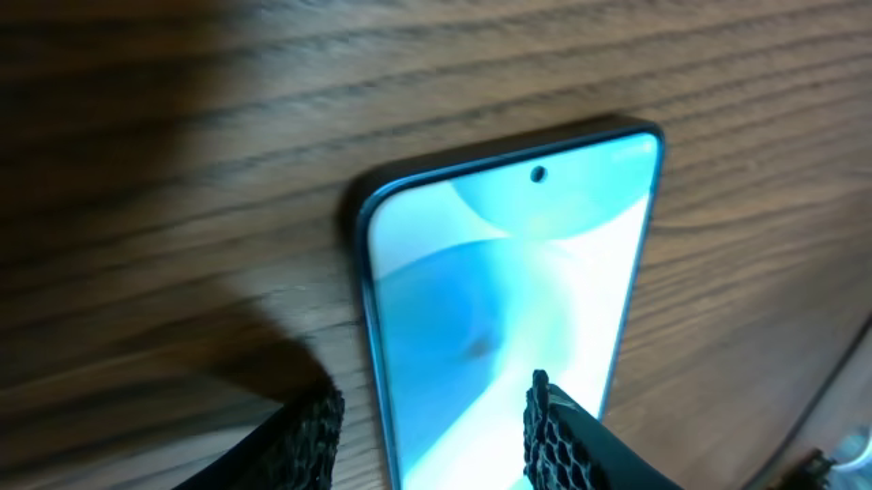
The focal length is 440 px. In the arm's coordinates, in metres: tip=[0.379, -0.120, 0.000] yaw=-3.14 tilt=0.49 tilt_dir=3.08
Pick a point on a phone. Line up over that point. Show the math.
Phone: pixel (495, 229)
Where the gripper would land: (421, 386)
Gap right in the picture: about 0.016 m
Gap up in the picture: about 0.036 m
Picture right, in the arm's axes = (cos(yaw), sin(yaw)) = (cos(-3.14), sin(-3.14)) = (-1.000, -0.002)
Picture up, in the arm's axes = (-sin(yaw), cos(yaw)) = (0.002, -1.000)
Move = gap right * picture right + gap up * picture up = 0.016 * (-1.000, -0.002) + 0.036 * (0.002, -1.000) = (-0.016, -0.036) m
Goal = tip + move = (0.379, -0.120) + (-0.016, -0.036) = (0.363, -0.156) m
Distance to move = sqrt((-0.016)^2 + (-0.036)^2) = 0.039 m
Lined up before moving (within 0.02 m)? 0.039 >= 0.02, so no
